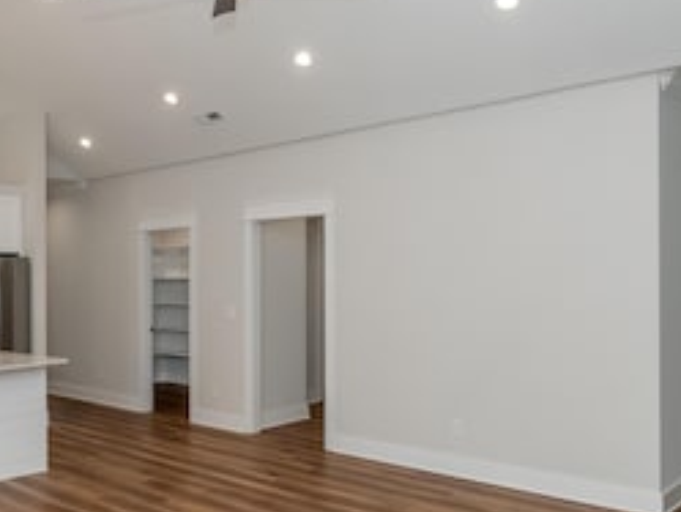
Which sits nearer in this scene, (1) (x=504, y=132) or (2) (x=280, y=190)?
(1) (x=504, y=132)

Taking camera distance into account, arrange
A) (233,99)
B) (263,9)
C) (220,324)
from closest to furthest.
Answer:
(263,9), (233,99), (220,324)

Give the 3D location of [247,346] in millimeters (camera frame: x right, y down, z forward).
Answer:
(-971, 909, 7672)

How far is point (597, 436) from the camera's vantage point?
18.3ft

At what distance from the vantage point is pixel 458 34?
5299mm

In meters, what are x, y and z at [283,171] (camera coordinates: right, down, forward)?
(-0.59, -0.80, 7.37)

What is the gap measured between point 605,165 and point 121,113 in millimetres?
4443

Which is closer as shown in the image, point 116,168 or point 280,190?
point 280,190

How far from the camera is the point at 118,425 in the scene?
7.81 m

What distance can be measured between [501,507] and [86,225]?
6125mm

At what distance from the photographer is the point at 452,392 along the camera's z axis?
624 cm

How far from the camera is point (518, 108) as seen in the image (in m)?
5.94

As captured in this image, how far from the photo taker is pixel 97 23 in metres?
6.06

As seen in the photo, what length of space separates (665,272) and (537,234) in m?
0.87

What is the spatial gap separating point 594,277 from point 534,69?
4.84 ft

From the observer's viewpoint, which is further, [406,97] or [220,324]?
[220,324]

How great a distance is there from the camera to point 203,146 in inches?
303

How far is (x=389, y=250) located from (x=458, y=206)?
709mm

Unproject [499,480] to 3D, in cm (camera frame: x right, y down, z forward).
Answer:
(114, 168, 596)

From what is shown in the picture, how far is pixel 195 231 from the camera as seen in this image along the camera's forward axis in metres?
8.11

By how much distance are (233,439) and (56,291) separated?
3795 mm

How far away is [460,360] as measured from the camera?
6195 millimetres

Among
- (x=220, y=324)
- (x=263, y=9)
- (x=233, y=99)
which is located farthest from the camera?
(x=220, y=324)
